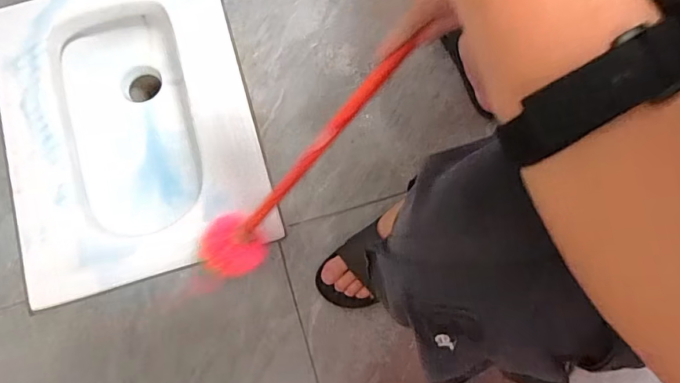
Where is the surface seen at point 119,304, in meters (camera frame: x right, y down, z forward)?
(-0.337, 0.173, 0.650)

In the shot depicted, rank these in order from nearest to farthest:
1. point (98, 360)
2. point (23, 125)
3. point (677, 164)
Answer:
point (677, 164) < point (98, 360) < point (23, 125)

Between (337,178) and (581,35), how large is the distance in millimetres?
550

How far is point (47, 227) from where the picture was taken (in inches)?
26.22

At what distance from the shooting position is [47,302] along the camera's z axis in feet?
2.117

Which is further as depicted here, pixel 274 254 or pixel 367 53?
pixel 367 53

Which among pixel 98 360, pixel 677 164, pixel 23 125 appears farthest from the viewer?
pixel 23 125

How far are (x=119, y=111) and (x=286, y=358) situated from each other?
0.551 m

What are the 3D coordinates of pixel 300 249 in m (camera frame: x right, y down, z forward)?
(-0.063, 0.090, 0.684)

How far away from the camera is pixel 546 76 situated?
0.176 metres

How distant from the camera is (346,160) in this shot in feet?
2.354

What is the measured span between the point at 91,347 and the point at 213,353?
18.4 cm

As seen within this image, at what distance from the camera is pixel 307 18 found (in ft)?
2.521

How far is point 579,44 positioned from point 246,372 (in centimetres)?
61.0

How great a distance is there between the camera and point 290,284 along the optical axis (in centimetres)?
67.6

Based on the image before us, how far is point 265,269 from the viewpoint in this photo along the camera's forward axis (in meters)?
0.671

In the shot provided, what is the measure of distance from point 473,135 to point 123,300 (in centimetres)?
60.5

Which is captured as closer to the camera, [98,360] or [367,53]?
[98,360]

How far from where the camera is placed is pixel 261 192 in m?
0.691

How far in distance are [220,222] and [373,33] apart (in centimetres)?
40.9

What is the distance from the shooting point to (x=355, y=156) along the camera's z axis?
2.366ft

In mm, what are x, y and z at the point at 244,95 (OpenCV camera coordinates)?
(-161, -160, 732)

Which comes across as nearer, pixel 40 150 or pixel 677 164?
pixel 677 164
